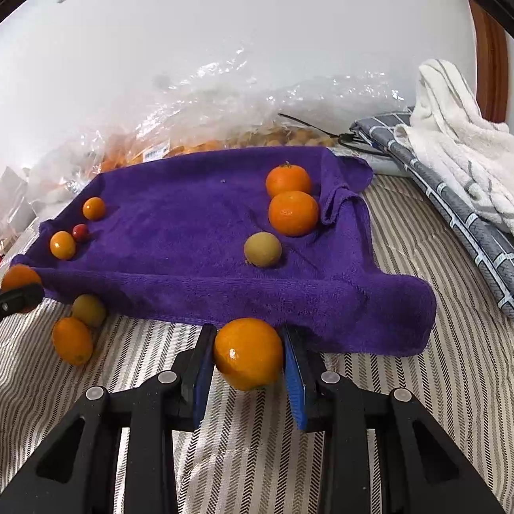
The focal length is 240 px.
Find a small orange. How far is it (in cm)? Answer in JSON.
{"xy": [286, 177], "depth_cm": 20.2}
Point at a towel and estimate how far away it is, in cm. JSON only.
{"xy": [165, 250], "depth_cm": 20.3}
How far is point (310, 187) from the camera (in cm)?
20.5
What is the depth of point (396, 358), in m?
0.115
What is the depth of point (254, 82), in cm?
27.8
